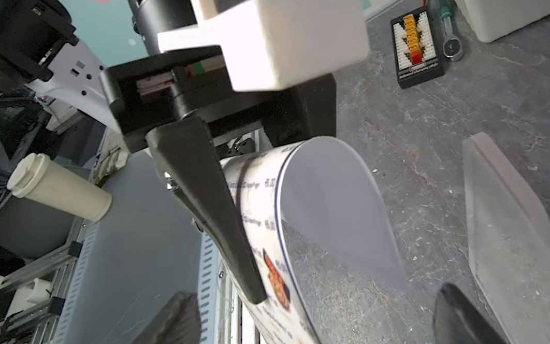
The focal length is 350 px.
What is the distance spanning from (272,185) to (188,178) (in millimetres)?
40

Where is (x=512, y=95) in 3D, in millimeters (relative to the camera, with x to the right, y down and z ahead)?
(304, -92, 408)

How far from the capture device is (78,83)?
0.410 metres

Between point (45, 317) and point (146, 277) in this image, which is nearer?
point (146, 277)

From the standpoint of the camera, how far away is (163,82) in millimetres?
149

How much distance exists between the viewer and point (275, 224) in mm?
121

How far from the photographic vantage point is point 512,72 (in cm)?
41.8

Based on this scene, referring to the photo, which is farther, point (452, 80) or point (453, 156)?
point (452, 80)

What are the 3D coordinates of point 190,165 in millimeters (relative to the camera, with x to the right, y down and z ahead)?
(-33, -4, 143)

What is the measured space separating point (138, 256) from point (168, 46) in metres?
0.642

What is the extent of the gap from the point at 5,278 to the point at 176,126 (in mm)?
1075

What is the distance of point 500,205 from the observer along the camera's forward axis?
7.69 inches

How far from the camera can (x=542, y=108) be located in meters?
0.379

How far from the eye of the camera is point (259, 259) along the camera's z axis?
0.146 metres

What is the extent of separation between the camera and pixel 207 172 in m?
0.145

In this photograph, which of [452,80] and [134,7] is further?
[452,80]

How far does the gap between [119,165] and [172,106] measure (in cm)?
86.7
